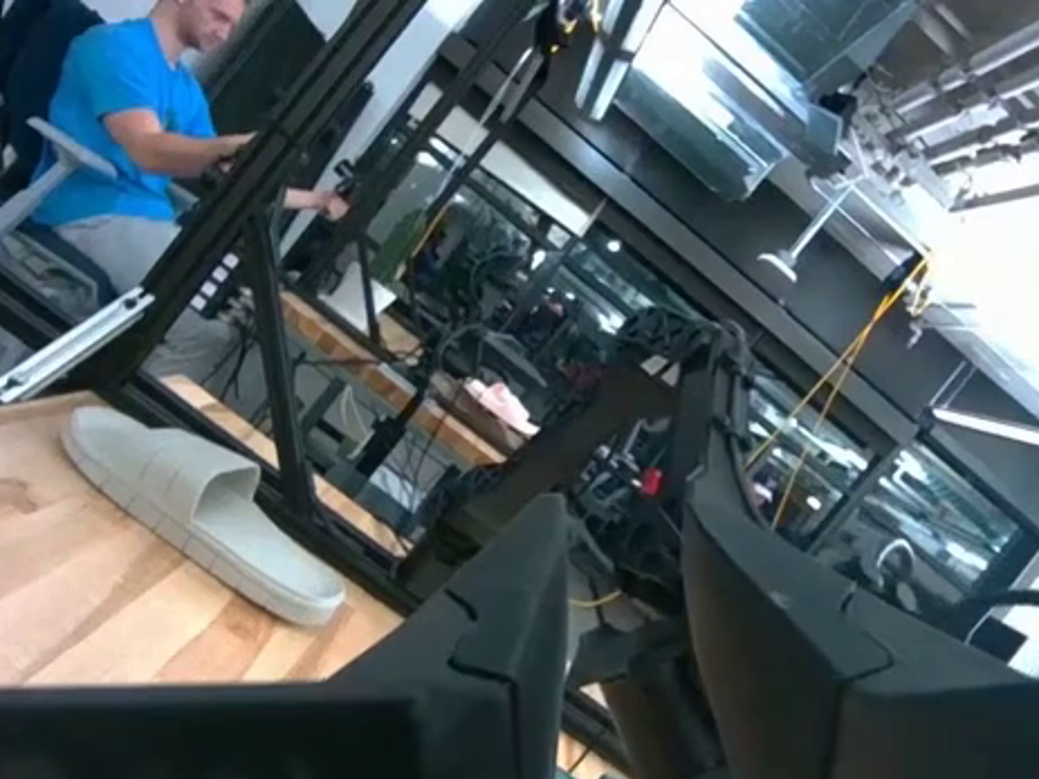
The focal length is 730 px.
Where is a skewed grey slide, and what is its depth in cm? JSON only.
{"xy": [176, 479], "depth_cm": 55.7}
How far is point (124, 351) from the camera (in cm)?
67.8
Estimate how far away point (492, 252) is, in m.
4.268
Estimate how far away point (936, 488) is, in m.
4.568
